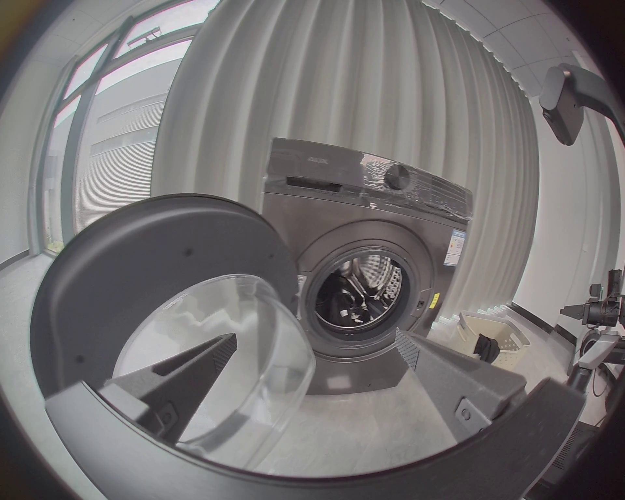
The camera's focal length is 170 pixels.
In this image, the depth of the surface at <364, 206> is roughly 362 millimeters.
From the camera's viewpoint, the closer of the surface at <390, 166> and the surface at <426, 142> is the surface at <390, 166>.
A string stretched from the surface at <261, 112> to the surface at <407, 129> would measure 723 millimeters.
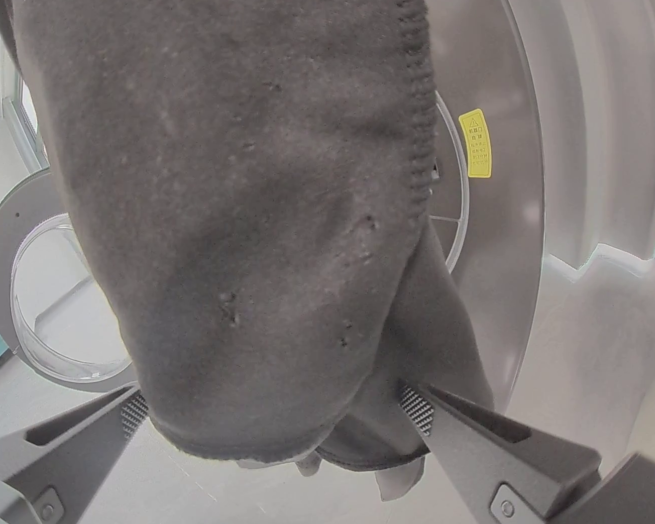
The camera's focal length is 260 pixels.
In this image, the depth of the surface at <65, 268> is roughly 295 millimeters.
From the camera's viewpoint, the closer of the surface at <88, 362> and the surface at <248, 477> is the surface at <88, 362>.
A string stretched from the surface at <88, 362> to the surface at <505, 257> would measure 654 millimeters.
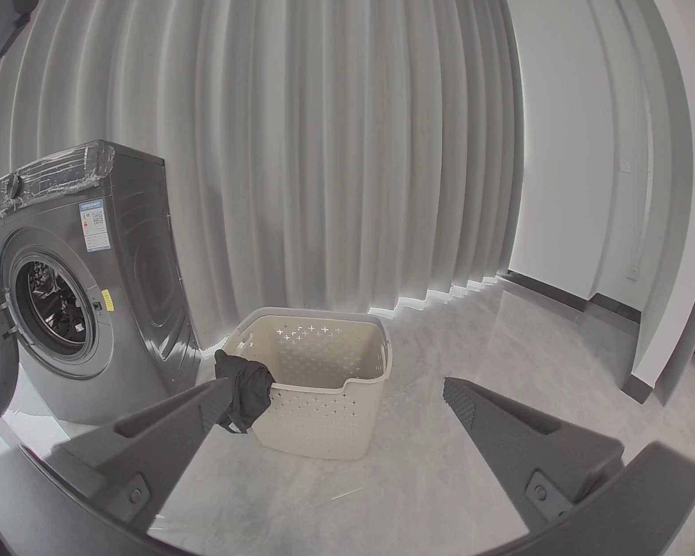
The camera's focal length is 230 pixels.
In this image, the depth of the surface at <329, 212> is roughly 944 millimeters.
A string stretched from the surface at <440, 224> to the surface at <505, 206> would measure 697 millimeters.
